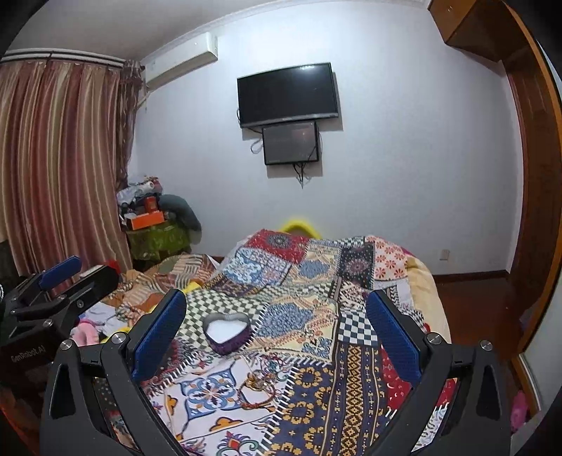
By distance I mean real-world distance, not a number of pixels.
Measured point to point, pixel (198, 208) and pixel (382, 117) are 1.68m apart.
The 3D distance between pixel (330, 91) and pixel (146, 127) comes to 1.84m.
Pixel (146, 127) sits 1.82m from the camera.
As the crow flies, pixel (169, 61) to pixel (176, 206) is 1.46m.
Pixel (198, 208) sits 1.87m from the camera.
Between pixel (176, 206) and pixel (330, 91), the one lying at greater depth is pixel (176, 206).
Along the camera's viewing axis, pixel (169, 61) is 1.41m out.
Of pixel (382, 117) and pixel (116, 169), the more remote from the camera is pixel (116, 169).
